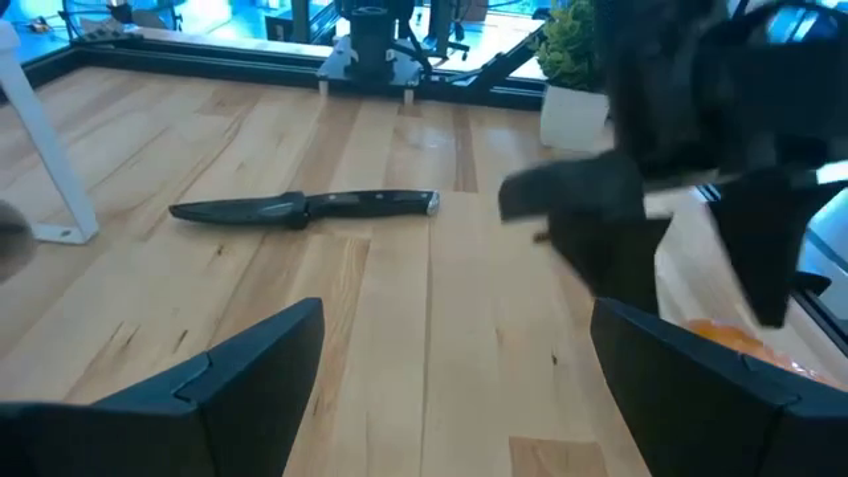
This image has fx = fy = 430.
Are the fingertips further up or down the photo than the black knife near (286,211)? down
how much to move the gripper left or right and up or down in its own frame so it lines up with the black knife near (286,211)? left 11.4 cm, down 3.1 cm
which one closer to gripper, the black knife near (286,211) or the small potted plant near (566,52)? black knife
